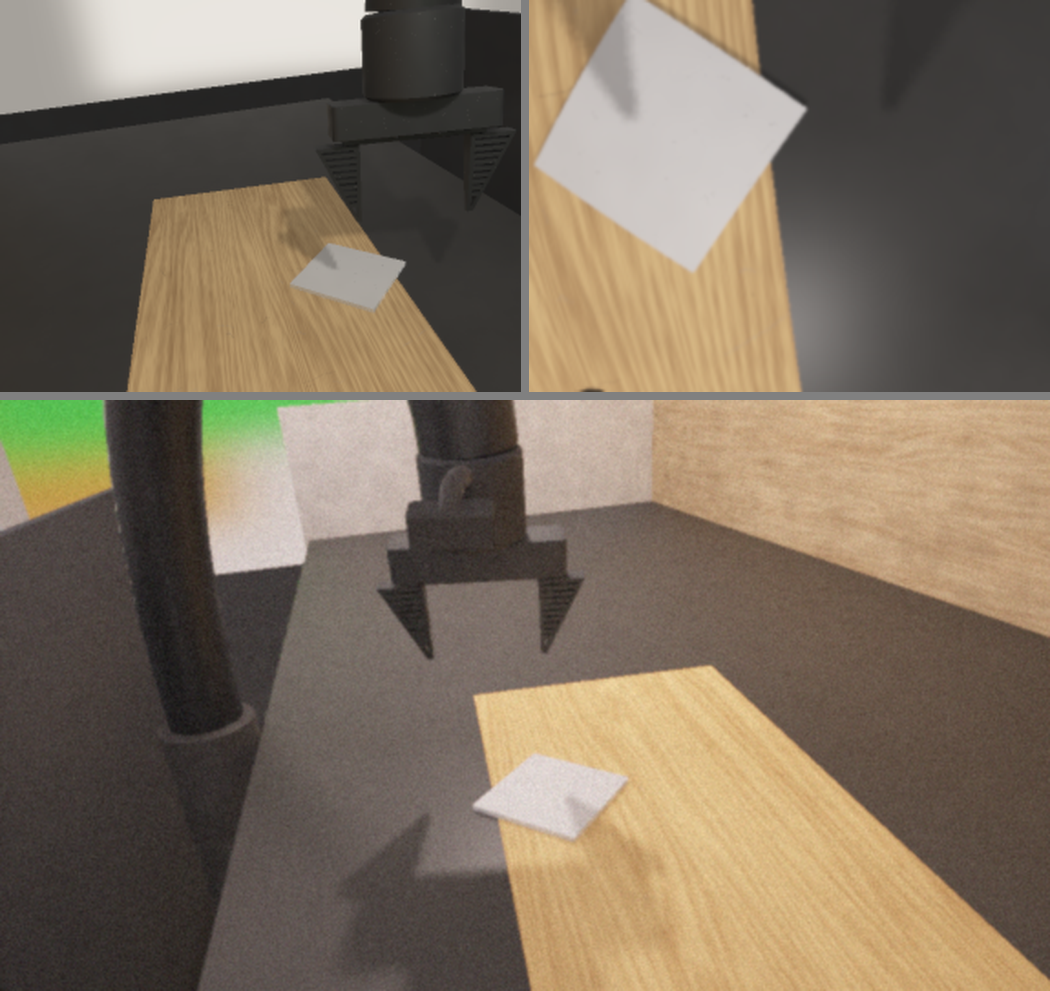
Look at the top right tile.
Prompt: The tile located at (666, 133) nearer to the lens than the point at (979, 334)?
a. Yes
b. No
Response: a

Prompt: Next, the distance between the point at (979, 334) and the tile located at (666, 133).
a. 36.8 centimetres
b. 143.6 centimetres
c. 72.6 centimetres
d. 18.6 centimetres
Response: d

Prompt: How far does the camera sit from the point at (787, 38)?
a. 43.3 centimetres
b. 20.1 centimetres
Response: b

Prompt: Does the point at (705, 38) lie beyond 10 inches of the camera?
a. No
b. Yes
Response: a

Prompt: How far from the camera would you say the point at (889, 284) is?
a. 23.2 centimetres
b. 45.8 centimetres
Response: a

